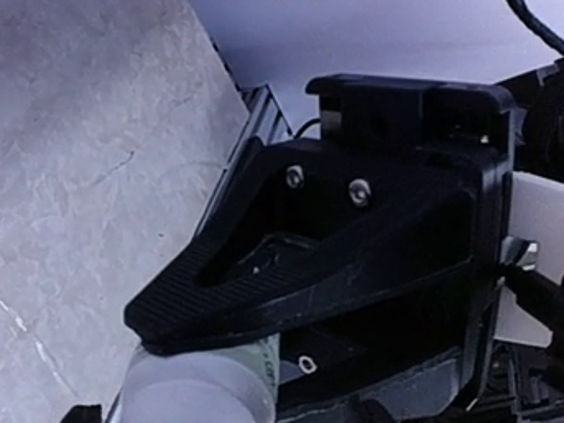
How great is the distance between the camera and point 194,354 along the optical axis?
0.337ft

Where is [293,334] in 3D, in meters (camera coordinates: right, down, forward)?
(0.003, 0.032, 0.150)

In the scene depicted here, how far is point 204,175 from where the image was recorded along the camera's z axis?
562 millimetres

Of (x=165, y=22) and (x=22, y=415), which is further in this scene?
(x=165, y=22)

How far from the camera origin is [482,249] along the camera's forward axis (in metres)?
0.141

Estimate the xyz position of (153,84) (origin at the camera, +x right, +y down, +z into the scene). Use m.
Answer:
(-0.117, -0.115, 0.514)

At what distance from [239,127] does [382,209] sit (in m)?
0.546

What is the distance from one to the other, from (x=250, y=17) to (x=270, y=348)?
652mm

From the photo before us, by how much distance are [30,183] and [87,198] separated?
2.15 inches

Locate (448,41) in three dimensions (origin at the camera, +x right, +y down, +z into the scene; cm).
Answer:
(21.1, -20.6, 68.5)

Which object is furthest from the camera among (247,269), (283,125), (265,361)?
(283,125)

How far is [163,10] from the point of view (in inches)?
22.26

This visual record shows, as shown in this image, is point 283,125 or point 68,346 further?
point 283,125

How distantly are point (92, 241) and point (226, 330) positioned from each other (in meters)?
0.310

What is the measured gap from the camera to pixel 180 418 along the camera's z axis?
8.8 centimetres

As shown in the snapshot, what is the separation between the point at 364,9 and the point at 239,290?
632 millimetres

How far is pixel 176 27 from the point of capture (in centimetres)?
58.1

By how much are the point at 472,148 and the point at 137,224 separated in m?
0.343

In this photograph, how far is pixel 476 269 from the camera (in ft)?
0.460

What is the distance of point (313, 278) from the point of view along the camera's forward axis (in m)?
0.116

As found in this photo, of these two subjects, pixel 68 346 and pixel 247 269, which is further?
pixel 68 346

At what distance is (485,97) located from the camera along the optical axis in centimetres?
14.3

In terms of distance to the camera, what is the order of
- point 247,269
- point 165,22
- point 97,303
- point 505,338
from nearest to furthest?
point 247,269 < point 505,338 < point 97,303 < point 165,22
